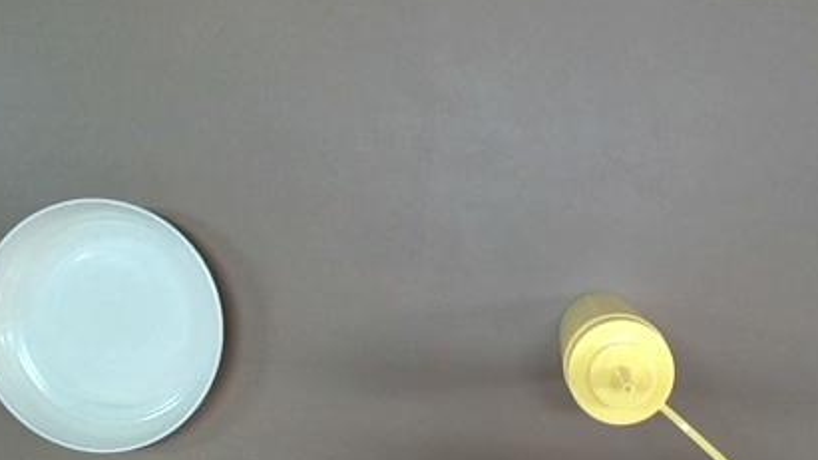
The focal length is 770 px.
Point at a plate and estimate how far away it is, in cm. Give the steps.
Location: (96, 301)
Endpoints: (98, 200), (98, 451)
Span in the image = 451 - 200 = 251 px
Real span ≈ 19.7 cm
Depth = focal length * real span / span in the image = 770 * 19.7 / 251 = 60.4 cm
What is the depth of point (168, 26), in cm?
60.0
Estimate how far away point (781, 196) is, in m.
0.593
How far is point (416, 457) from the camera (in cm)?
61.5
